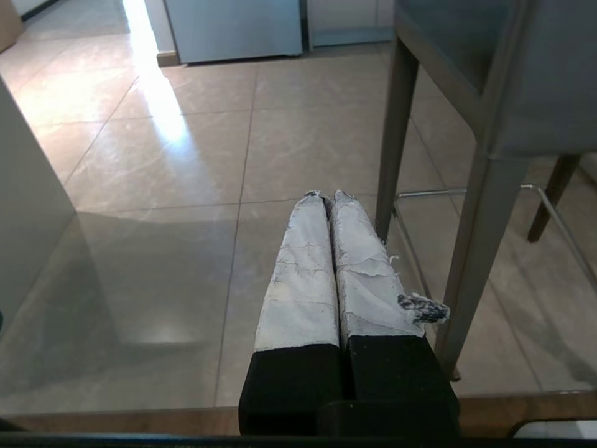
From the lens, the point at [81, 292] is about 100 cm away.
Going straight from the point at [73, 57] to the point at [325, 162] covers 187 cm.
The photo places the point at [73, 57] at a depth of 233 cm.
Of the point at [325, 162] and the point at [455, 313], nearest the camera position is the point at [455, 313].
The distance between the lens and the point at [183, 167] is 139 cm.
From where the picture was taken, the point at [125, 350] is about 87 cm away.
Measured in 3D, the distance from the point at [125, 350] to the point at [594, 310] is 103 cm.
From the viewpoint of this photo, the point at [594, 310] is 88 cm away.
